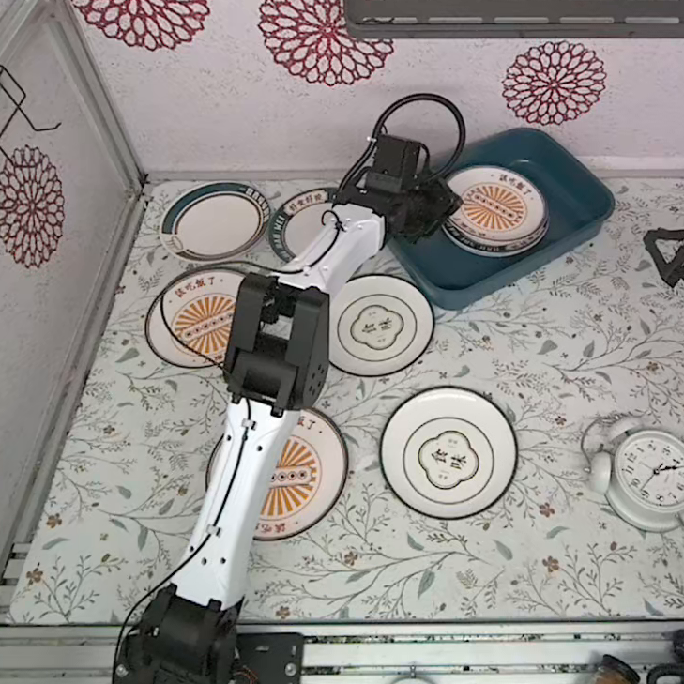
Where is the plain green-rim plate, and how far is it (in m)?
(209, 219), 1.178 m
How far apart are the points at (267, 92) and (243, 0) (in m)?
0.16
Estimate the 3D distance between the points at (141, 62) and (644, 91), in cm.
81.8
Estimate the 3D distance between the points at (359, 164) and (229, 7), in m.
0.34
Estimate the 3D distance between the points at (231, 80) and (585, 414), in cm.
75.5
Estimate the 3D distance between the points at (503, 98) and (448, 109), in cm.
25.6
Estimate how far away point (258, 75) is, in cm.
113.1
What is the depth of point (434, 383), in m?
0.98
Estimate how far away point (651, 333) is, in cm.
103.9
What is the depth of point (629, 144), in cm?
127.5
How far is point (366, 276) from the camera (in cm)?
109.4
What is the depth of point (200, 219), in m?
1.18
